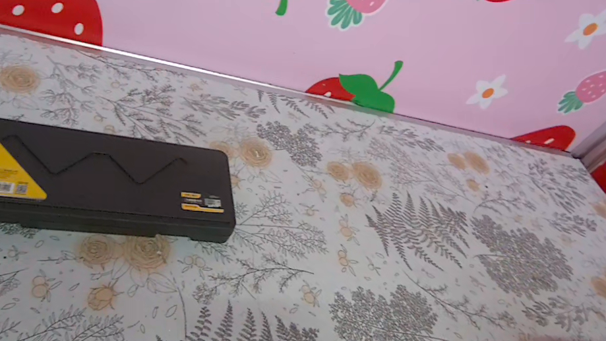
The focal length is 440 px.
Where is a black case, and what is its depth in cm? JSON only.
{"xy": [122, 185], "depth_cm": 38.8}
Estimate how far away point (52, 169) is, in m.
0.374
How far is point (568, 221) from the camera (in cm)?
63.2
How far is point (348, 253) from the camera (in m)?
0.455
